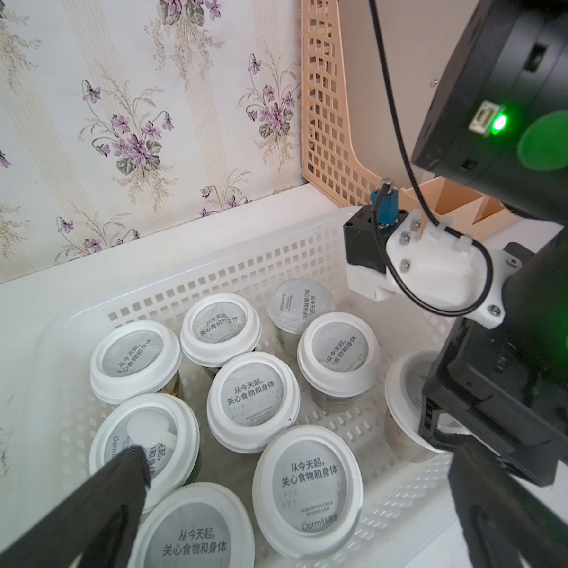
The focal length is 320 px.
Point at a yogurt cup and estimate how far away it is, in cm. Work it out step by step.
Location: (308, 486)
Opposite edges: (252, 492), (362, 492)
Apparent span = 362 - 252 = 110 px
Actual span ≈ 6.9 cm
Distance = focal length × actual span / apparent span = 320 × 6.9 / 110 = 20.1 cm
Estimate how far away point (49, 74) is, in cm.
38.6
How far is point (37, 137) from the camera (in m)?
0.410
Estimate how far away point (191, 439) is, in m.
0.221
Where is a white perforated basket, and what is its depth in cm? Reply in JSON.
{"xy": [56, 403], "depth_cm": 22.4}
